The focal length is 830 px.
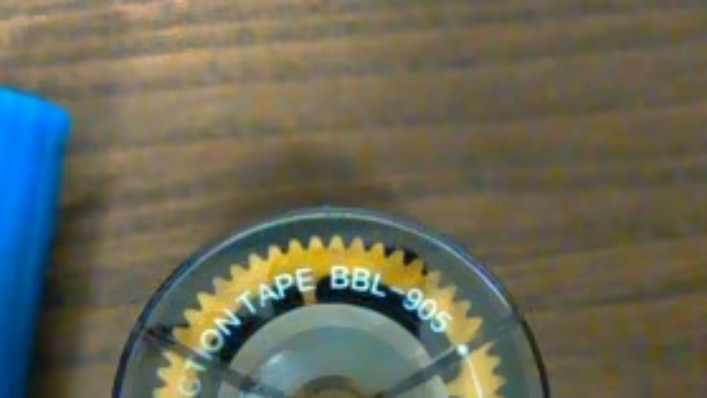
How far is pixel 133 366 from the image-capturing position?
3.33 inches

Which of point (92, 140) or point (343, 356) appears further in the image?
point (92, 140)

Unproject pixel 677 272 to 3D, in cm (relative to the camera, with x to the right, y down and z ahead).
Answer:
(4.1, 0.9, 10.4)

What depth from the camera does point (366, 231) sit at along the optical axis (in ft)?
0.280

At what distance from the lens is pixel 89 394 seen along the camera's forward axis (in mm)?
99

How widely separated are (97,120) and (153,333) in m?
0.032

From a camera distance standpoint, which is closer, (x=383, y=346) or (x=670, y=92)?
(x=383, y=346)

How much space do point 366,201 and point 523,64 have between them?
0.027 meters

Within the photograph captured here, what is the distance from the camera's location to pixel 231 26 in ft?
0.347

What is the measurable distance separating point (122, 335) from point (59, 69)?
0.111ft

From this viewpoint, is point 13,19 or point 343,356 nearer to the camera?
point 343,356

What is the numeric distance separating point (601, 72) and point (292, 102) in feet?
0.131

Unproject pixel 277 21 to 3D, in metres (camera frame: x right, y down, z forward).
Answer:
(-0.010, -0.022, 0.106)

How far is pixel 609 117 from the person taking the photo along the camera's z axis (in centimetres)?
10.7

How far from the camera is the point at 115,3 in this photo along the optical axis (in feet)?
0.346

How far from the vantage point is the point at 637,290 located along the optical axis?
104 mm

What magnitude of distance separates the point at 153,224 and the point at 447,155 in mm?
38

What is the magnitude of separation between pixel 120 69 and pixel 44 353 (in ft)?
0.119

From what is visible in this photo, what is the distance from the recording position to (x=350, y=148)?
104mm

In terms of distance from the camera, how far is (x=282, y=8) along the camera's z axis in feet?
0.349

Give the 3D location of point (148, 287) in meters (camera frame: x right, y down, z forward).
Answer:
(-0.025, 0.011, 0.101)
